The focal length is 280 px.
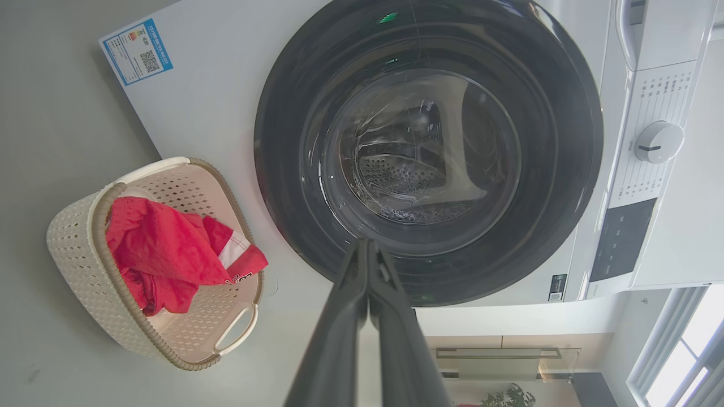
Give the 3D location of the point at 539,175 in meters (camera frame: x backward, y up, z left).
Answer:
(-0.343, 0.028, -0.221)

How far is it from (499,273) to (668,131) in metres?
0.249

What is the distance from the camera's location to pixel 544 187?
1.127ft

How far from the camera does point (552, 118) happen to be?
12.04 inches

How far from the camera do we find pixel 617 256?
0.385 m

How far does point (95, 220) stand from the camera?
24.4cm

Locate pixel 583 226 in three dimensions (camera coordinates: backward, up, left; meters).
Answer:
(-0.363, -0.039, -0.294)

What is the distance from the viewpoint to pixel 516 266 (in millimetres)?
379

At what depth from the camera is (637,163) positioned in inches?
12.37

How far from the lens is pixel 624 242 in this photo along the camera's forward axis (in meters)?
0.373

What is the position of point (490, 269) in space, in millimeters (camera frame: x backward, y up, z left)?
(-397, -103, -184)

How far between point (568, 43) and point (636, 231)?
27.8 cm

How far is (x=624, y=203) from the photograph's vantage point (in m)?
0.342

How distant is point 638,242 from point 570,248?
93mm

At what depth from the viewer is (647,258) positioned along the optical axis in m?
0.387
